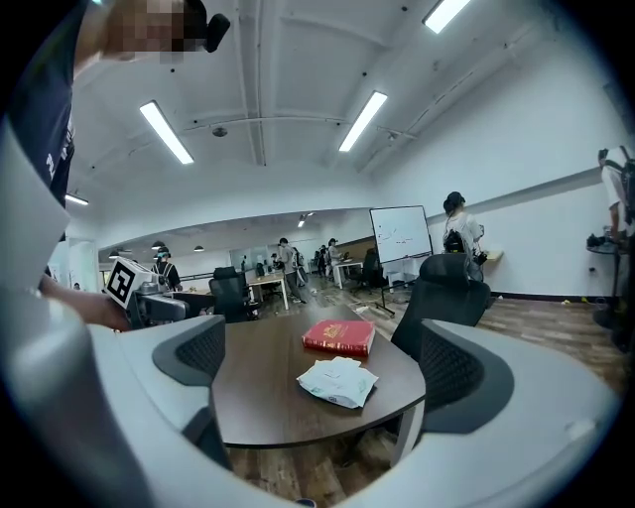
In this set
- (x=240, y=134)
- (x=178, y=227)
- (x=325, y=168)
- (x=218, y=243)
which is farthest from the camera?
(x=218, y=243)

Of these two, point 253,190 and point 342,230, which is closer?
point 253,190

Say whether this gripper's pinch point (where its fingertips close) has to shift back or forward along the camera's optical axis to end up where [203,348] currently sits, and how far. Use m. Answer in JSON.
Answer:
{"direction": "back", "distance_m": 0.036}

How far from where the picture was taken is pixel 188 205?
277.8cm

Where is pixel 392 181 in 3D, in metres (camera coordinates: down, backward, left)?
(-1.685, -3.292, -1.857)

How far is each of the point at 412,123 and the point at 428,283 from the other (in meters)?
2.94

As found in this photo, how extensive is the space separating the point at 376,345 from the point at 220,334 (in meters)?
0.60

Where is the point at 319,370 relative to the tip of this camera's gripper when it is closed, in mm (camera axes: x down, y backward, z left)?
(315, -275, -16)

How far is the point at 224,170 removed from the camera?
3.04m

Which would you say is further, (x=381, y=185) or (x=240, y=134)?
(x=381, y=185)

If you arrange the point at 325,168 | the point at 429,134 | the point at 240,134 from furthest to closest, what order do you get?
the point at 325,168 → the point at 240,134 → the point at 429,134

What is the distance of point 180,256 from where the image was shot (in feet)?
12.99

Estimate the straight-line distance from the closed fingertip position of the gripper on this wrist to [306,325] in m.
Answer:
0.79

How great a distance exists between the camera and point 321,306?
10.819 ft

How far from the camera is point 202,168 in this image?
289.2 centimetres

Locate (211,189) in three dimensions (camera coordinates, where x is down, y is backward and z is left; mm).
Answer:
(-1409, -2946, 2461)

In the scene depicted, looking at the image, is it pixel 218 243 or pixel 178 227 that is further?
pixel 218 243

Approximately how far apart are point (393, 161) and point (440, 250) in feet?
7.60

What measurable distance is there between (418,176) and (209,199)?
15.003ft

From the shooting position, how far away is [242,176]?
124.13 inches

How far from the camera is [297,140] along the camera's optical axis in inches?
111.38

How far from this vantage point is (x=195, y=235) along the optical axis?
4.19 m

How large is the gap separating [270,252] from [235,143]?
3.38m

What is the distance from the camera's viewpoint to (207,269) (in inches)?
167.76

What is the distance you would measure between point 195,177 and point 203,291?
8.957 feet

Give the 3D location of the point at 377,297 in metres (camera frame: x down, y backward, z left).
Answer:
(1.082, -3.160, -1.360)

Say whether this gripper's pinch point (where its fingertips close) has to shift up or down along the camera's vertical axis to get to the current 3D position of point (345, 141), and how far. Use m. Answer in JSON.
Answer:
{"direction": "up", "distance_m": 1.867}
